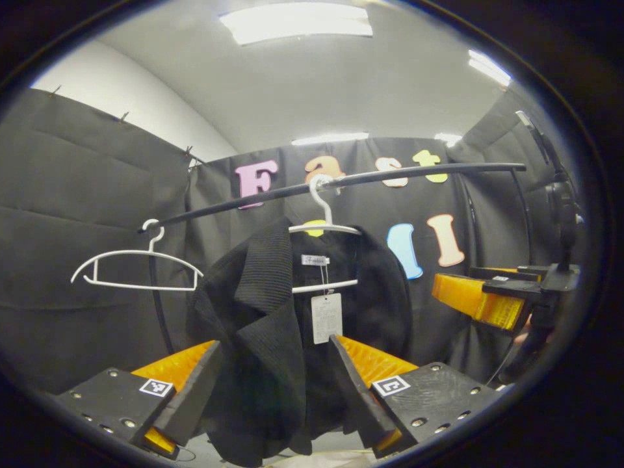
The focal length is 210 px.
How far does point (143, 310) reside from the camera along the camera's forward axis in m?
0.693

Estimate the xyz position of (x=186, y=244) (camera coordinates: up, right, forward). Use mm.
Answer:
(-76, -788, 1137)

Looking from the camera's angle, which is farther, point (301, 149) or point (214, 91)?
point (214, 91)

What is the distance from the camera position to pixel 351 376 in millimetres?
84

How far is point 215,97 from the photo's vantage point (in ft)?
5.627

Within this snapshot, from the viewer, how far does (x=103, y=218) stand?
587mm

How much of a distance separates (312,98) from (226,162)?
4.978 feet

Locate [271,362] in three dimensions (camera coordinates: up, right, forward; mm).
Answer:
(-133, -31, 153)

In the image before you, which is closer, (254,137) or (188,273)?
(188,273)

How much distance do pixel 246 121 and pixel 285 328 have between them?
278.3cm

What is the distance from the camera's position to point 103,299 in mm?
495

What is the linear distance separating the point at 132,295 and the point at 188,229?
2.066 ft

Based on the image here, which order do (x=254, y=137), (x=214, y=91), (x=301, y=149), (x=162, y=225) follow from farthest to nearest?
(x=254, y=137)
(x=214, y=91)
(x=301, y=149)
(x=162, y=225)

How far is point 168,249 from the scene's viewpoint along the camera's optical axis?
38.71 inches

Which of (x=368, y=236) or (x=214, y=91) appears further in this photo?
(x=214, y=91)

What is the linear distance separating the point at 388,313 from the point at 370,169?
1120mm

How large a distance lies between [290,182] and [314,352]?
43.84 inches

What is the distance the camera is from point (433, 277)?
95.2 centimetres

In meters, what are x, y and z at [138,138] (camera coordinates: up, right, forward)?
(0.739, -1.077, 0.854)

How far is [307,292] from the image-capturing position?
0.330m

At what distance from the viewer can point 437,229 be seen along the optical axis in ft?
3.369

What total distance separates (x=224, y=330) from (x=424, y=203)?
122.5 centimetres

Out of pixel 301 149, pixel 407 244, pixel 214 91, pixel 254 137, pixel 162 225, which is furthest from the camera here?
pixel 254 137
